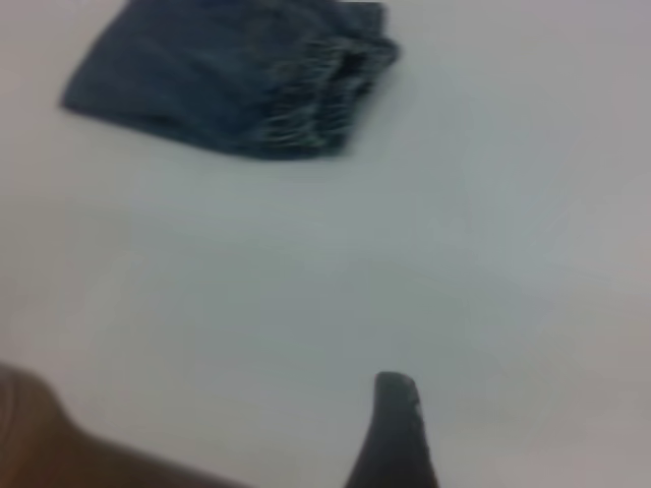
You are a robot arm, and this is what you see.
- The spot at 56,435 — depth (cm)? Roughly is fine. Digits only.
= 41
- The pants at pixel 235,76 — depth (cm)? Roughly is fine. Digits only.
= 54
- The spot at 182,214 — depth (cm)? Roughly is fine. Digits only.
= 50
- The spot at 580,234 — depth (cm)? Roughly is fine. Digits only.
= 50
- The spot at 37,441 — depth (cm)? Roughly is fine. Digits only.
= 40
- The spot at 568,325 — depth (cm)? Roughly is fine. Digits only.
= 45
